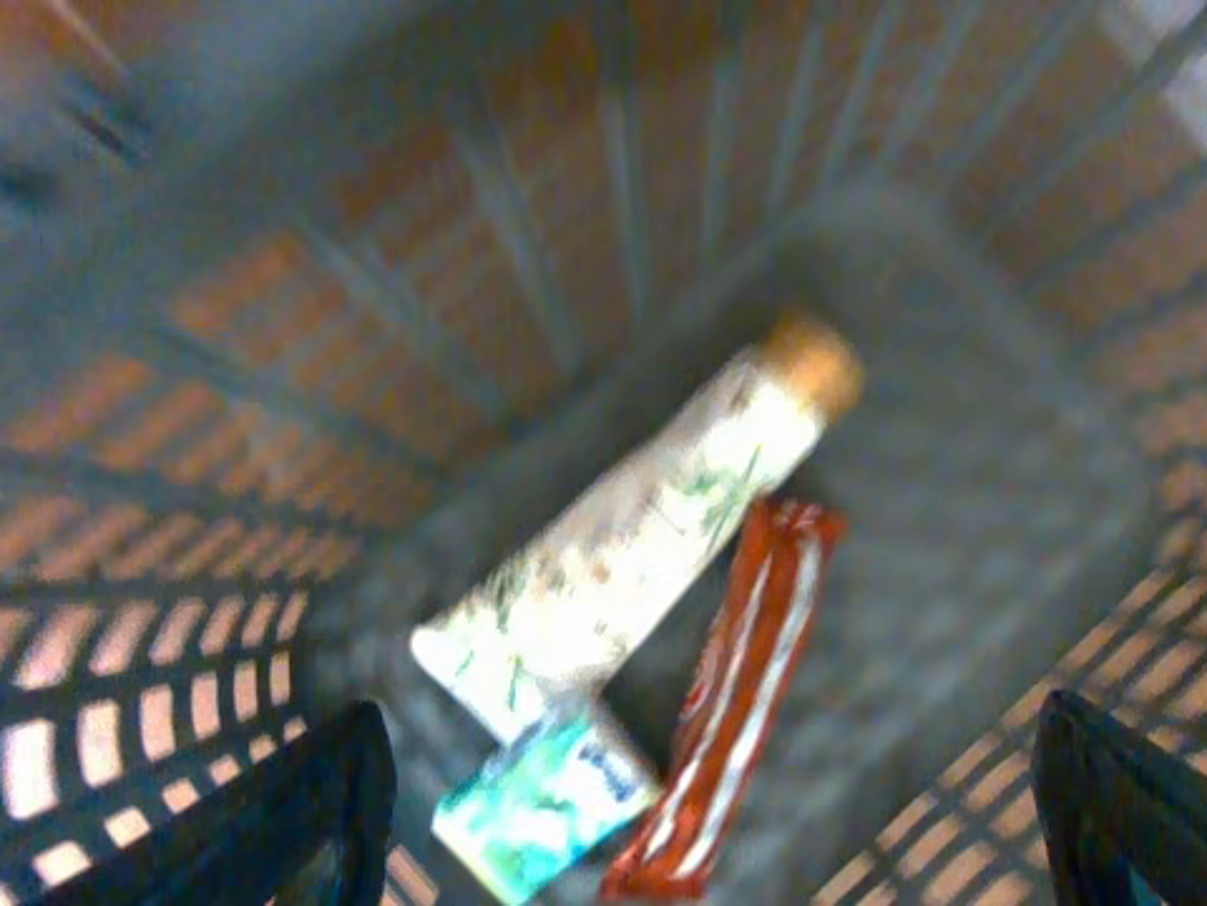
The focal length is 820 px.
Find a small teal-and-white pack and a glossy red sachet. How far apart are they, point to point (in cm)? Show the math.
Small teal-and-white pack: pixel (541, 794), depth ≈ 31.6 cm
Glossy red sachet: pixel (738, 693), depth ≈ 34.1 cm
Difference across the image ≈ 8.3 cm
Depth difference = 34.1 - 31.6 = 2.5 cm
Distance = sqrt(difference across the image^2 + depth difference^2) = sqrt(8.3^2 + 2.5^2) = 8.7 cm
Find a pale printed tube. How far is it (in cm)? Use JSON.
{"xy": [629, 554], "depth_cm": 33.8}
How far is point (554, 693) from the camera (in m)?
0.338
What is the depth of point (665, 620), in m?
0.368
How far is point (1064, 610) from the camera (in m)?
0.384
